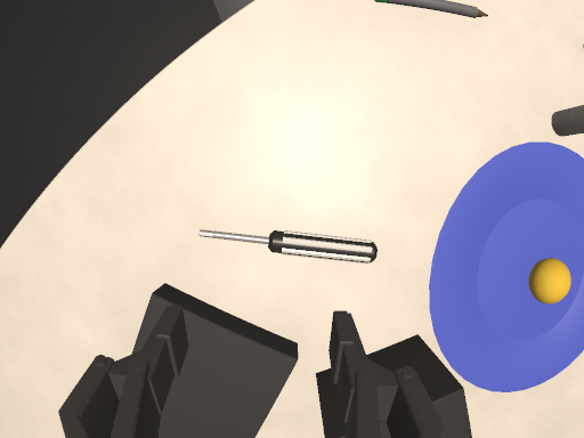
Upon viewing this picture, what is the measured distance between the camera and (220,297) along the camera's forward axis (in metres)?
0.27

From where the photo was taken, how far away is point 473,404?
28.5 cm

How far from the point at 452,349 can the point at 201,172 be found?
0.25 metres

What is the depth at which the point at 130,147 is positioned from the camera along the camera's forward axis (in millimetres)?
264

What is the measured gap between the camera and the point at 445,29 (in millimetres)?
258

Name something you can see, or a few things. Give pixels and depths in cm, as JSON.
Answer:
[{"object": "ball", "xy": [550, 281], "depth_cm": 23.6}, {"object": "box", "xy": [219, 379], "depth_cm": 24.8}, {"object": "pen", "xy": [427, 3], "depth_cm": 24.7}, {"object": "plate", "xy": [501, 257], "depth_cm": 26.9}, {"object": "screwdriver", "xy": [308, 244], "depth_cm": 25.4}]

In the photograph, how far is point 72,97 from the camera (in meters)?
1.13

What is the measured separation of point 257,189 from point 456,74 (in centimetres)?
19.0

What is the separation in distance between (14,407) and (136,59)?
3.837ft

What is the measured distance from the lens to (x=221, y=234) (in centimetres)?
25.9

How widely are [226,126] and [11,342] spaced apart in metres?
0.31

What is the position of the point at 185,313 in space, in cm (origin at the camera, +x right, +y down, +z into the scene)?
(-7.7, 6.7, 24.4)

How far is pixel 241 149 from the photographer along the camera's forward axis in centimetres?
26.5

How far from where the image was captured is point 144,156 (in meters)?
0.27

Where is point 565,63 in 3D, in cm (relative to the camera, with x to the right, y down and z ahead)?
(26.6, -15.7, 25.9)
